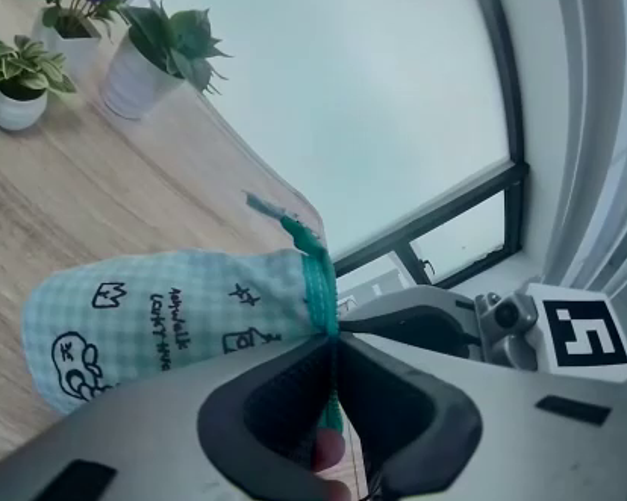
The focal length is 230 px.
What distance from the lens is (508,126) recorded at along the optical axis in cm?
82.5

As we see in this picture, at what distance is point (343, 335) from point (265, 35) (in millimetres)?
931

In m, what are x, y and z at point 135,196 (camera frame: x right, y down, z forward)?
(-0.206, -0.058, 0.223)

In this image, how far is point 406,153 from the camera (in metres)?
0.960

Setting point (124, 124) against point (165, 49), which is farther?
point (124, 124)

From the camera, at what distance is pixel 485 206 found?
119.8 cm

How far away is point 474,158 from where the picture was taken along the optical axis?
982mm

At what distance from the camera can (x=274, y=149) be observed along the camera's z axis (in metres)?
0.919

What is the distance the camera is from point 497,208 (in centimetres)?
120.9

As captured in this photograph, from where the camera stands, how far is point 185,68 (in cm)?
18.9

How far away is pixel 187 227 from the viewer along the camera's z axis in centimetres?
27.6

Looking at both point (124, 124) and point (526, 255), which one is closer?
point (124, 124)

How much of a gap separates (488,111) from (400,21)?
1.966 ft

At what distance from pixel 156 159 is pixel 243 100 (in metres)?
0.670

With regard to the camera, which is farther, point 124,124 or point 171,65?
point 124,124

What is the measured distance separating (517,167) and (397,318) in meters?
1.434

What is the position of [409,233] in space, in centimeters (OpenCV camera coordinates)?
(56.0, -9.1, 126.0)

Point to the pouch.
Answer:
[156,317]
